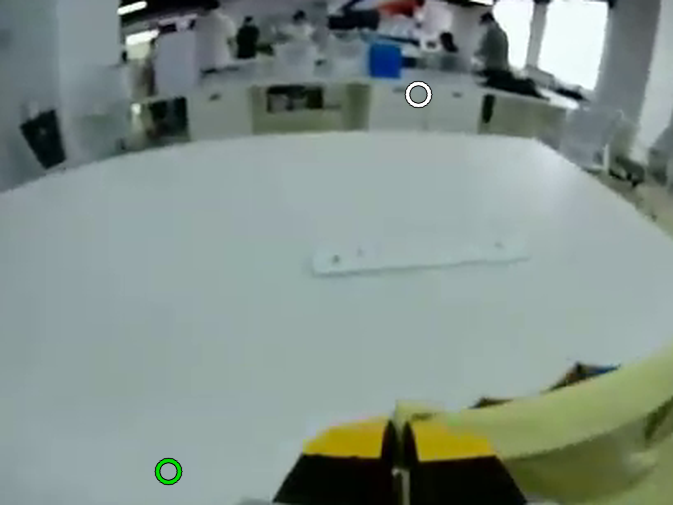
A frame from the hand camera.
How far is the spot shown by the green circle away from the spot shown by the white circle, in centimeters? 232.2 cm.
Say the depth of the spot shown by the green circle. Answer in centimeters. 21.2 cm.
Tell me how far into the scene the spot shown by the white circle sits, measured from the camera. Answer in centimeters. 208.5 cm.
